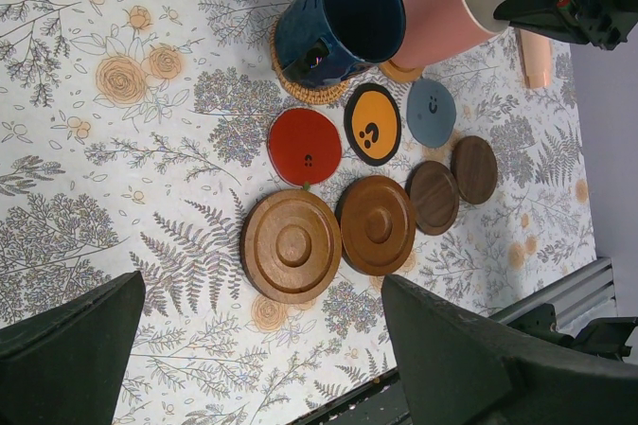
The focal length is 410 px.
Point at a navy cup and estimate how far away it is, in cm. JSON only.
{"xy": [313, 37], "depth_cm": 32.7}
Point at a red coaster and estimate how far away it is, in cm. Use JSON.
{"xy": [305, 149], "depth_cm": 40.6}
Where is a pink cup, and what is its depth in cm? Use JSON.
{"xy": [450, 24], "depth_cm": 37.3}
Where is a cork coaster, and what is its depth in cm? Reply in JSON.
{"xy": [313, 97], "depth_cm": 40.9}
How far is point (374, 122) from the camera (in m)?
0.450
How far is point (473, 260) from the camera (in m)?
0.534
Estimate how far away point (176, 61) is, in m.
0.347
